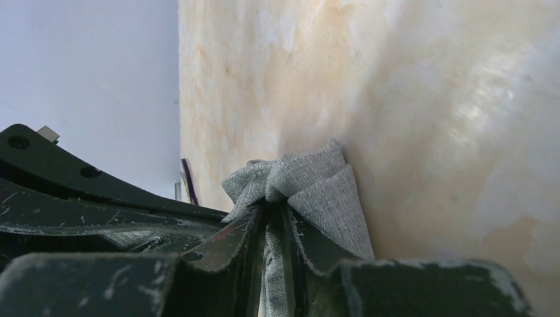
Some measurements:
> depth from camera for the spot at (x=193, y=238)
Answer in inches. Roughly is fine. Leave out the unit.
5
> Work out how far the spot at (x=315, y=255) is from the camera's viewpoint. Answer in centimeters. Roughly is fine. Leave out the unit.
7
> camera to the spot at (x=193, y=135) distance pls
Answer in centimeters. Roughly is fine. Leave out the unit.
41
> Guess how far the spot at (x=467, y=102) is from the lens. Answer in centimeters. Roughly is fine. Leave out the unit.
7
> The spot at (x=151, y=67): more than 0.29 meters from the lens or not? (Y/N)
Y.
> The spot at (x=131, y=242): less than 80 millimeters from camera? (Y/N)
N.
